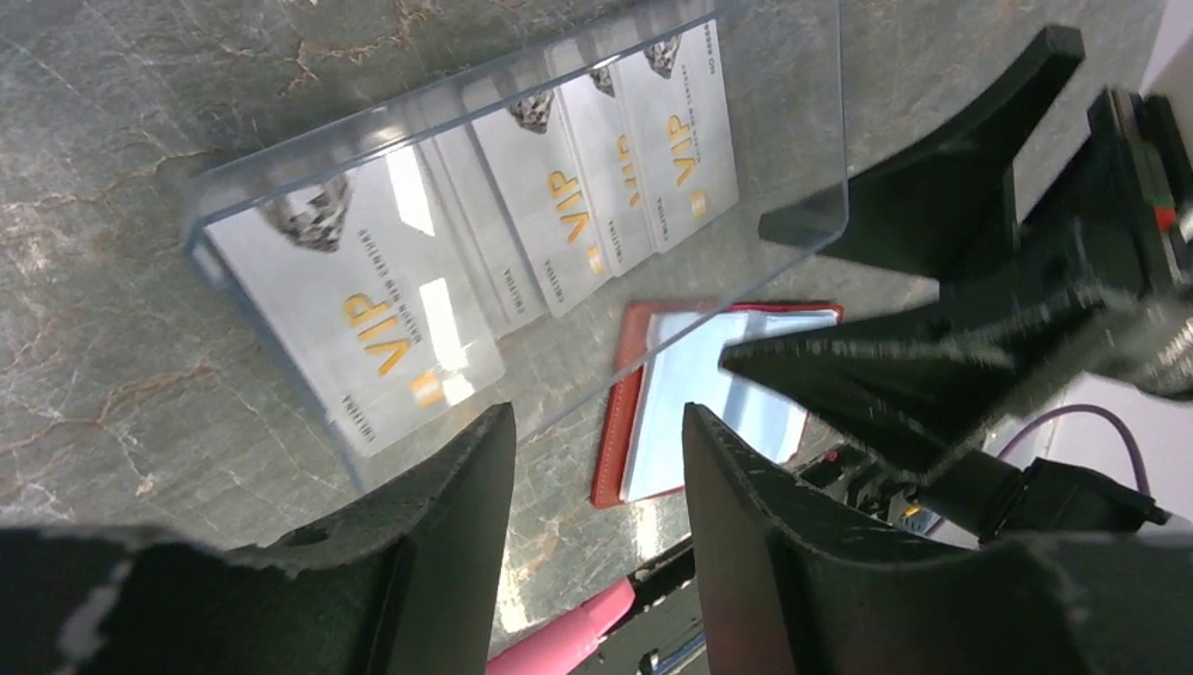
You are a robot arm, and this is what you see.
1. How wide must the gripper open to fit around the white credit card at (341, 259)? A rough figure will do.
6 cm
